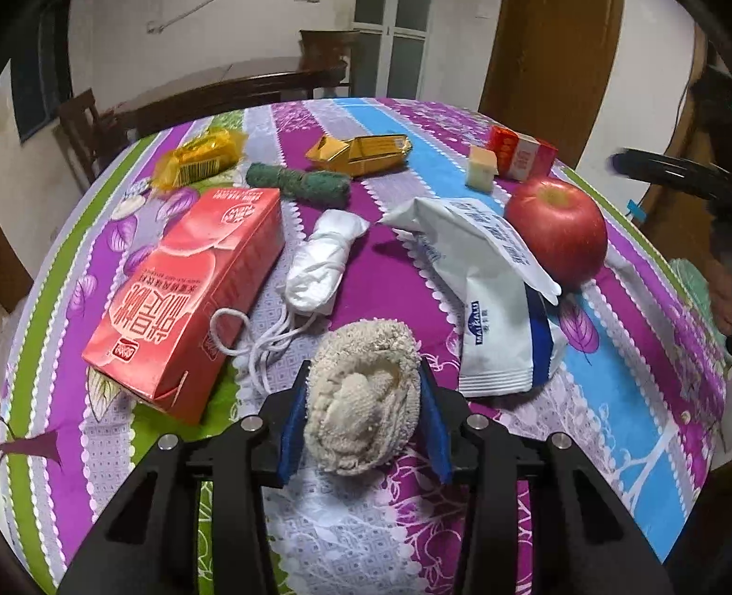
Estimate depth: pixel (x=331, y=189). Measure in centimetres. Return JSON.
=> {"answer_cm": 19.8}
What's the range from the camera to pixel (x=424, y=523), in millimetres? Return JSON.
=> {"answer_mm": 87}
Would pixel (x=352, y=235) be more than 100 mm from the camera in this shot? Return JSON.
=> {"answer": true}
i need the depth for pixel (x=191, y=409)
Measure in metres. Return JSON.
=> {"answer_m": 0.098}
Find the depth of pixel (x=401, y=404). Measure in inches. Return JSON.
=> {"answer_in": 3.7}
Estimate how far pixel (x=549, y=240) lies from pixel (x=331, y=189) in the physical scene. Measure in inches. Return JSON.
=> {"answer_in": 5.8}
